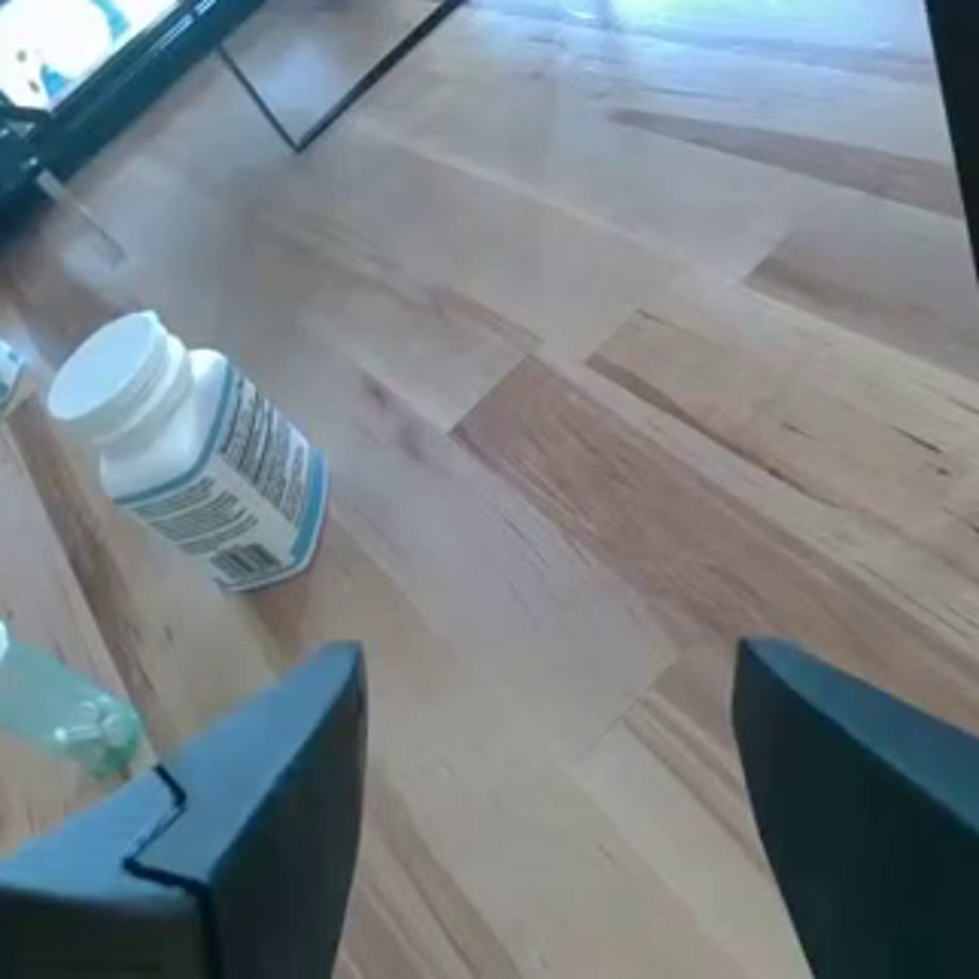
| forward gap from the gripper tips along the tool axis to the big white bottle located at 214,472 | 0.171 m |
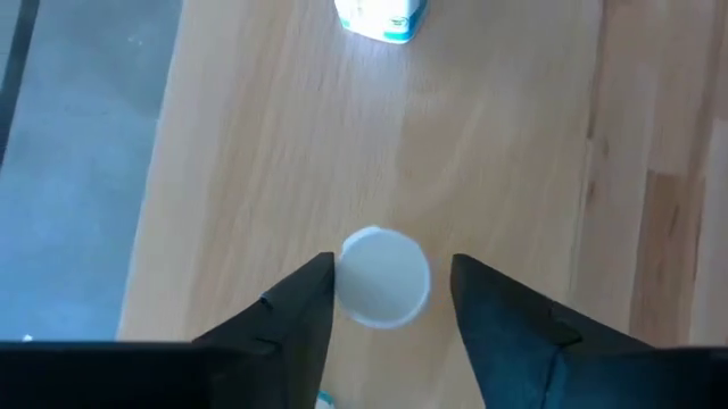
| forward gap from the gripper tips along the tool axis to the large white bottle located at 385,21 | 0.070 m |
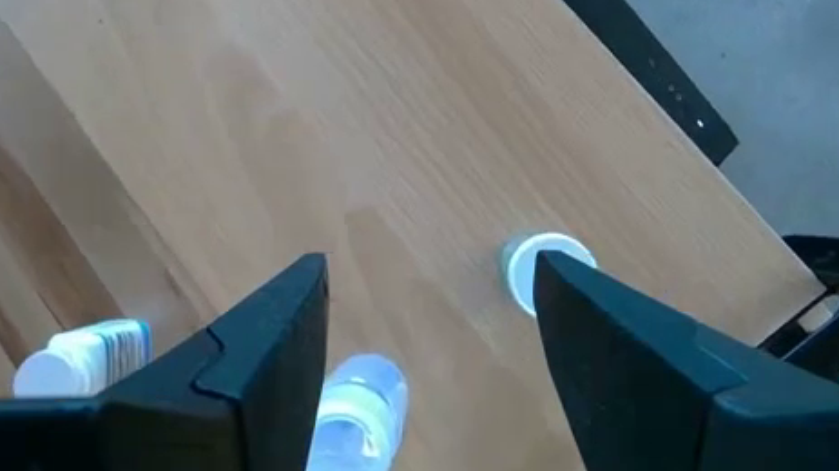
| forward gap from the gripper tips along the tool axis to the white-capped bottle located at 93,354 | 0.187 m |
